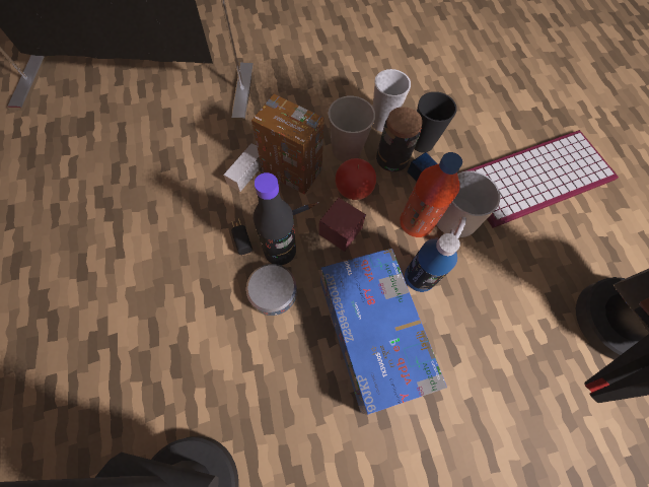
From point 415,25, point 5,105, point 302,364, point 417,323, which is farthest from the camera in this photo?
point 415,25

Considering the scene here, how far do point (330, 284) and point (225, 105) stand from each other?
49.2 centimetres

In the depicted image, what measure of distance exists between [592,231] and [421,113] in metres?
0.408

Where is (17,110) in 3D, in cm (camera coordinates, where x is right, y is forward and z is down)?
(-65.3, 79.7, -28.4)

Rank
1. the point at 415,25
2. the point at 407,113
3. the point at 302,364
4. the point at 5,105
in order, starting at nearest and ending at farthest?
the point at 302,364
the point at 407,113
the point at 5,105
the point at 415,25

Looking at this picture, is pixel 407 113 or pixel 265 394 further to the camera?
pixel 407 113

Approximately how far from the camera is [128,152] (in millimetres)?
767

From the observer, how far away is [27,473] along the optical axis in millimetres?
545

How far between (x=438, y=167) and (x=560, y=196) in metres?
0.347

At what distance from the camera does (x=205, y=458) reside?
529 millimetres

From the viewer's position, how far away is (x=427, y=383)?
538 millimetres

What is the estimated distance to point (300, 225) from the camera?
0.715 metres

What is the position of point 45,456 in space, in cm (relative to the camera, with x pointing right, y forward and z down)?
(-41.4, 55.4, 31.5)

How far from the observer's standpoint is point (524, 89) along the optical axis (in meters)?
0.869

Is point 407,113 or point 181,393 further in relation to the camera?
point 407,113

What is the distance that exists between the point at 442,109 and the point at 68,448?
2.816 feet

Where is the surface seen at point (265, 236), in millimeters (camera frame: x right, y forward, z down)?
(-91, 571, -10)

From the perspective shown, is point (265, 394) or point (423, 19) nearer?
point (265, 394)

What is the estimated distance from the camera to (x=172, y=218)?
2.336 ft

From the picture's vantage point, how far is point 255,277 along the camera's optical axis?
63.5cm

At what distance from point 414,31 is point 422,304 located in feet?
2.273

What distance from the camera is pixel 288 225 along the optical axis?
1.837ft

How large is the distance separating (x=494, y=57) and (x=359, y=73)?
0.337 m
